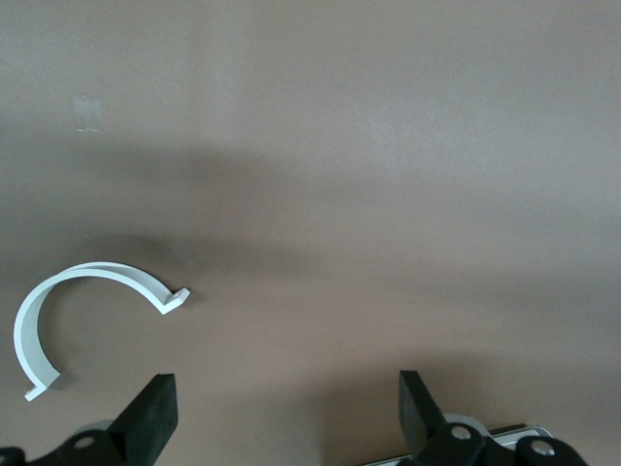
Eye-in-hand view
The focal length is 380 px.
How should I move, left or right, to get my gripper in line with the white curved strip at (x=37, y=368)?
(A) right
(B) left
(B) left
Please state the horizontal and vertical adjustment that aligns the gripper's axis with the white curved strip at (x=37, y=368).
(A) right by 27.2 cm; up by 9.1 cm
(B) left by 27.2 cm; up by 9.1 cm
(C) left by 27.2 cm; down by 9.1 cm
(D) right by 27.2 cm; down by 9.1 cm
(C) left by 27.2 cm; down by 9.1 cm
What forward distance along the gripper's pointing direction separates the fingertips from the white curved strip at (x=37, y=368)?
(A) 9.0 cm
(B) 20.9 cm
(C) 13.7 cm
(B) 20.9 cm
